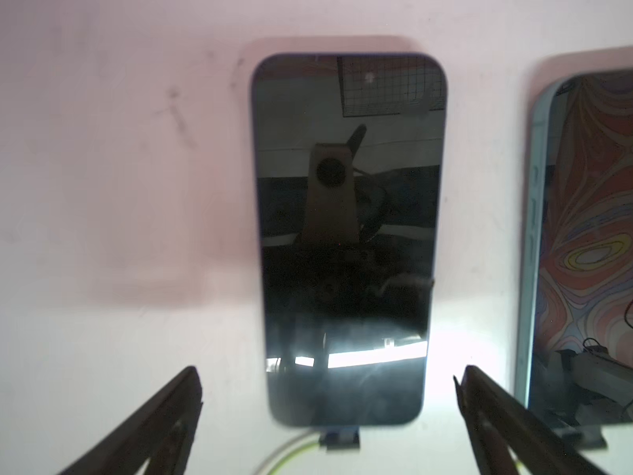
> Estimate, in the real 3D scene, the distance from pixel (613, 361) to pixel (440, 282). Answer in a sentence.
Measured point to point, pixel (613, 361) and pixel (440, 282) are 8.9 cm apart.
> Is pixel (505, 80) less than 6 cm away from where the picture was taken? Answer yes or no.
No.
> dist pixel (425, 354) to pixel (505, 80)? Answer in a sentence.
The direct distance between pixel (425, 354) and pixel (505, 80) works out to 11.7 cm.
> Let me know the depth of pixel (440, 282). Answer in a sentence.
The distance between the camera and pixel (440, 282) comes out to 12.1 cm.
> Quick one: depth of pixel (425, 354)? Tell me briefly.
The distance from the camera to pixel (425, 354) is 12.7 cm.
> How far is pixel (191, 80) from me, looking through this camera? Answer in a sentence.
From where the picture was taken, pixel (191, 80) is about 10.7 cm away.
